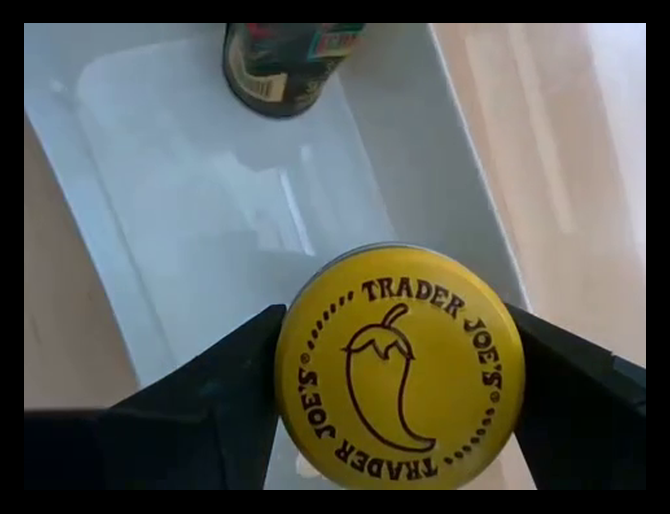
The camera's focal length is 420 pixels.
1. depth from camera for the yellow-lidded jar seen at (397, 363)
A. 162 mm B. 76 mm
B
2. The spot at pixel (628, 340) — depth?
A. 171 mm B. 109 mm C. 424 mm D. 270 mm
D
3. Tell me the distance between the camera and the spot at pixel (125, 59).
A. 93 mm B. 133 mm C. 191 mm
C
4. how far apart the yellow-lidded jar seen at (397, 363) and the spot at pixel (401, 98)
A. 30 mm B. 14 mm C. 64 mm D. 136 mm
D
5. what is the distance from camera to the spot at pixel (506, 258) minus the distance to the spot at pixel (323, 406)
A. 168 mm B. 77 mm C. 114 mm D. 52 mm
B
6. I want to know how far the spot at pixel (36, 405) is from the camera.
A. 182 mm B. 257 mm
A
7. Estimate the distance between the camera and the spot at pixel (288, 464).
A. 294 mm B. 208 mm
B
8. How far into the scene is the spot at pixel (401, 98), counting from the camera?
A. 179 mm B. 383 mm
A
